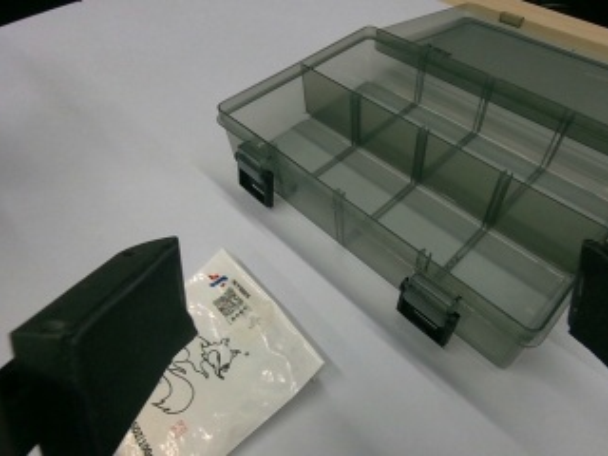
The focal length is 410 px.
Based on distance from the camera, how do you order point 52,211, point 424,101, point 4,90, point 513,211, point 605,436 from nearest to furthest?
point 605,436, point 513,211, point 52,211, point 424,101, point 4,90

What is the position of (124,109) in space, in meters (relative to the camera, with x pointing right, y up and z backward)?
(-0.131, 0.087, -0.315)

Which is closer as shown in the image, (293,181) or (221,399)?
(221,399)

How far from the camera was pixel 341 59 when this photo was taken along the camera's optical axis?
277mm

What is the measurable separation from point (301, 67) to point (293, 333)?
165 mm

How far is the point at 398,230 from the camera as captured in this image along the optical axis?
0.219 meters

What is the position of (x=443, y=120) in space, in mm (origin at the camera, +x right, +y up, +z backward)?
(95, 73, -272)

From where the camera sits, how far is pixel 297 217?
0.764 ft

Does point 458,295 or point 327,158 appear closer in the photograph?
point 458,295

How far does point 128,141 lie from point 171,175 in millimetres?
52

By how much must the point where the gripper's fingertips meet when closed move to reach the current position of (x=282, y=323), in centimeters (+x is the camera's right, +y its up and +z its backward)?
(-2.8, -3.6, -7.2)

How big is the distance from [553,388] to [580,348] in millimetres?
24

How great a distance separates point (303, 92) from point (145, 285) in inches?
8.68

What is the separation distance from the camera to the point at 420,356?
177 millimetres

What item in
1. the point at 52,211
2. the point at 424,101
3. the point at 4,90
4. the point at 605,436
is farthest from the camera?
the point at 4,90

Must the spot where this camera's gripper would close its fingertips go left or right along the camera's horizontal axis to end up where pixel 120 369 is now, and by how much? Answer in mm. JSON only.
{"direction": "left", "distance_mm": 47}

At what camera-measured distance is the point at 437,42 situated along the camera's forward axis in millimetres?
316

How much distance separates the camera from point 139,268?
0.075m

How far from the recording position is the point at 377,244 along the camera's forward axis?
184 millimetres

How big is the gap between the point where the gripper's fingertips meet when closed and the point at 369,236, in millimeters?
76

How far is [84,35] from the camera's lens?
0.392 meters

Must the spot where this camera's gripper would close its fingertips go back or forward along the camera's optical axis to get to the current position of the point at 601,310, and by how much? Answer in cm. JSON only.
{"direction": "back", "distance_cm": 3.9}

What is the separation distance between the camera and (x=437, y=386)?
0.168 m

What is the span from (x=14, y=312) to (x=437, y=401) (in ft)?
0.669

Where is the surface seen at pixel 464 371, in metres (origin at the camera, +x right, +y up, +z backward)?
(0.069, -0.061, -0.171)

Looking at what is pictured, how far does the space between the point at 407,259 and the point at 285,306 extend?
64 mm

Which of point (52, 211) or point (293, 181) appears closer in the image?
point (293, 181)
